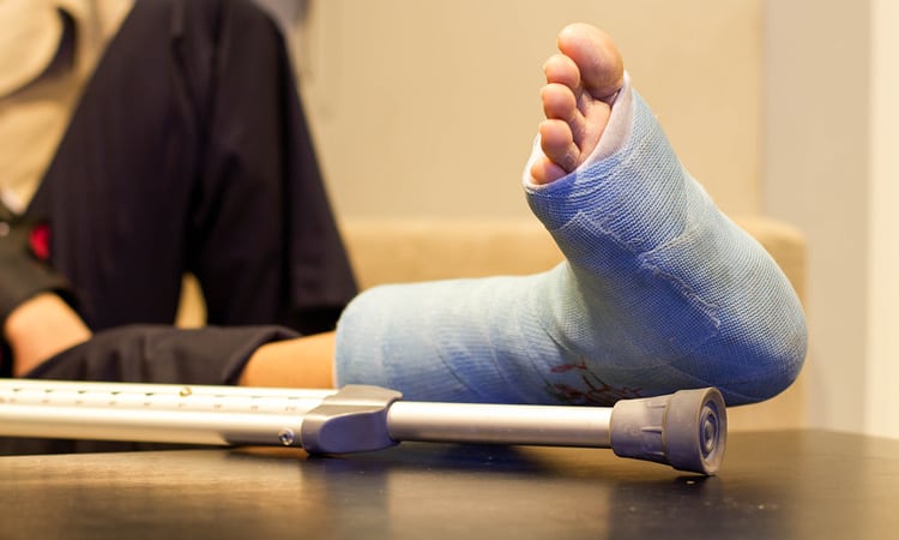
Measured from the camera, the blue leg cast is 1.20 m away.
